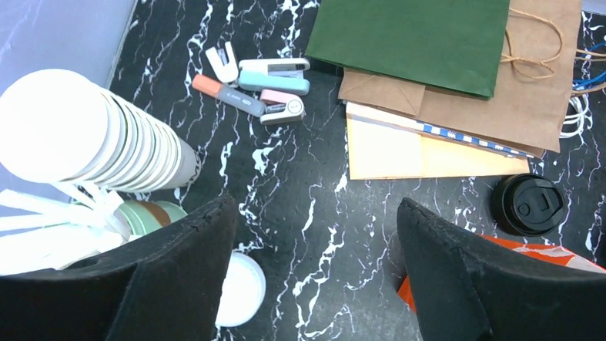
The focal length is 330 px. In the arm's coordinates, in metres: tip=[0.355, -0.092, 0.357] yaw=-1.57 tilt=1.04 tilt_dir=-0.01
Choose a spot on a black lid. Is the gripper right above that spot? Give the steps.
Black lid: at (527, 207)
Where the gripper would land: (313, 215)
Gap right in the picture ≈ 0.291 m
Gap up in the picture ≈ 0.010 m
Picture right, in the arm's axes = (cos(yaw), sin(yaw)) = (cos(-1.57), sin(-1.57)) = (0.001, -1.000)
Picture up, in the arm's axes = (-sin(yaw), cos(yaw)) = (1.000, 0.001)
Move = gap right · picture right + gap up · picture up = 0.291 · (0.001, -1.000) + 0.010 · (1.000, 0.001) = (0.010, -0.291) m
New position = tip + move = (0.355, -0.092) + (0.010, -0.291) = (0.365, -0.383) m
Distance to move = √(0.010² + (-0.291)²) = 0.291 m
Lined up (within 0.02 m)? 0.291 ≥ 0.02, so no
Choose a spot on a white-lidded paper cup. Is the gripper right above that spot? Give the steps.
White-lidded paper cup: at (53, 109)
Where the gripper would land: (313, 215)
Gap right in the picture ≈ -0.201 m
Gap up in the picture ≈ 0.075 m
Picture right, in the arm's axes = (cos(yaw), sin(yaw)) = (cos(-1.57), sin(-1.57)) = (0.001, -1.000)
Picture up, in the arm's axes = (-sin(yaw), cos(yaw)) = (1.000, 0.001)
Move = gap right · picture right + gap up · picture up = -0.201 · (0.001, -1.000) + 0.075 · (1.000, 0.001) = (0.075, 0.201) m
New position = tip + move = (0.355, -0.092) + (0.075, 0.201) = (0.430, 0.109) m
Distance to move = √(0.075² + 0.201²) = 0.215 m
Lined up (within 0.02 m)? 0.215 ≥ 0.02, so no
